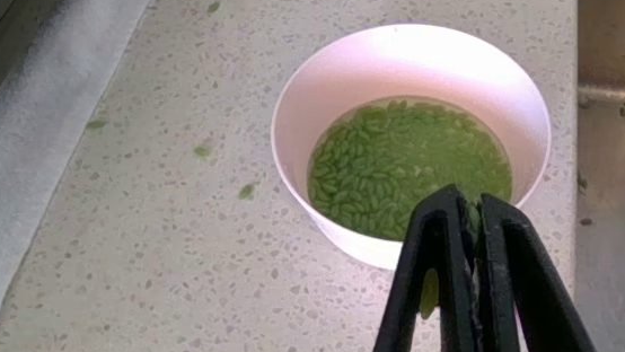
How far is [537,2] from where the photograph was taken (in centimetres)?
43.4

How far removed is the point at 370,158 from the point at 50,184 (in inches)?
6.53

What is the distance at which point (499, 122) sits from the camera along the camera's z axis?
13.82 inches

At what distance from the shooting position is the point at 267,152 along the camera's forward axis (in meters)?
0.395

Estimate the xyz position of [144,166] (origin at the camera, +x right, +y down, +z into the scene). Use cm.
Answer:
(-8.7, -0.4, 39.7)

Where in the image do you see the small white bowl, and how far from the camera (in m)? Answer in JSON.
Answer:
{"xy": [411, 78], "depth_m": 0.369}

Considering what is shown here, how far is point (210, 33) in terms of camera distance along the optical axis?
17.71 inches

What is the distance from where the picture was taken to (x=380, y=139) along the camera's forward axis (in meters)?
0.357

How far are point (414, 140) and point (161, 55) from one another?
0.170 metres

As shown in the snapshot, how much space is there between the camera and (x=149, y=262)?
36.1 centimetres

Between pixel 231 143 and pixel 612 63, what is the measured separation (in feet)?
1.342

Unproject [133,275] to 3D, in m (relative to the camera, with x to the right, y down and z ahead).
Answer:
(-0.085, 0.048, 0.358)

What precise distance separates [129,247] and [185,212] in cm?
3.2

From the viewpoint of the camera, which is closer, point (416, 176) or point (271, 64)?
point (416, 176)

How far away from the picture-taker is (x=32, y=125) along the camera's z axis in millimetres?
405

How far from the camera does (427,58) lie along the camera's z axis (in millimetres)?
365
